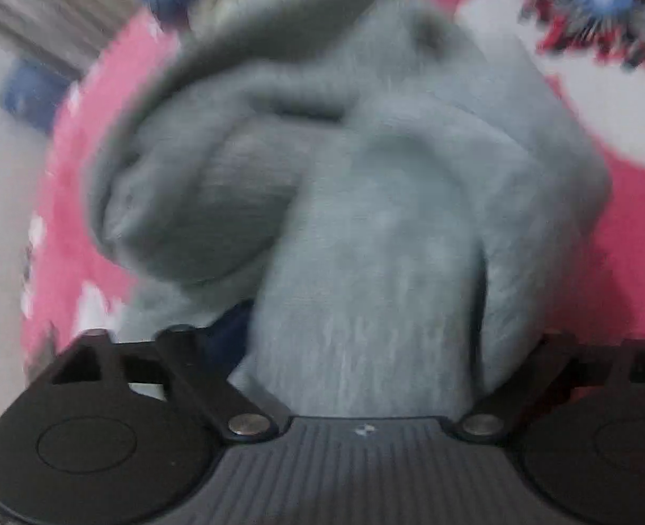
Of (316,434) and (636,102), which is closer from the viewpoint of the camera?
(316,434)

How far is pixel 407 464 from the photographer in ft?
0.176

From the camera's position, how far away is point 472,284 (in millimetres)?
73

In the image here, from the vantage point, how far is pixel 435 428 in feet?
0.201

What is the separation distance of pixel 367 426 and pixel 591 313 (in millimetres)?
146

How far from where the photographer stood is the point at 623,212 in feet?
0.499

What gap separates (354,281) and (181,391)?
0.042 metres

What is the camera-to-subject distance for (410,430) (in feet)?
0.201

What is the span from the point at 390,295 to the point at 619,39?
24.1cm

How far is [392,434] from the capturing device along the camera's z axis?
61 mm

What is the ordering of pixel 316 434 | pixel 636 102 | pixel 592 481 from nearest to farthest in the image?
pixel 592 481
pixel 316 434
pixel 636 102

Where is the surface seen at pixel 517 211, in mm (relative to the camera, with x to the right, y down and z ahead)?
(38, -10, 71)

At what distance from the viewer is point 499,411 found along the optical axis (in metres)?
0.063

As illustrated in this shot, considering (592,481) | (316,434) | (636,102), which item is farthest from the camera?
(636,102)

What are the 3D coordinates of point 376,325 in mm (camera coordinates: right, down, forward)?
(10, 12, 75)

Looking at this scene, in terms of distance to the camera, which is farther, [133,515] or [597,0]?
[597,0]

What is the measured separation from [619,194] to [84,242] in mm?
624

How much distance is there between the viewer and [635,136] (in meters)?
0.154

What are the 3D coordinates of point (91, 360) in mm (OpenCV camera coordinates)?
(-56, 24, 81)

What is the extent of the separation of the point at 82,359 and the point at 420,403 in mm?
76

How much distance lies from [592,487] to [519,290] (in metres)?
0.042

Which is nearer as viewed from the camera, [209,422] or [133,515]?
[133,515]

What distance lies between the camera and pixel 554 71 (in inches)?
7.46
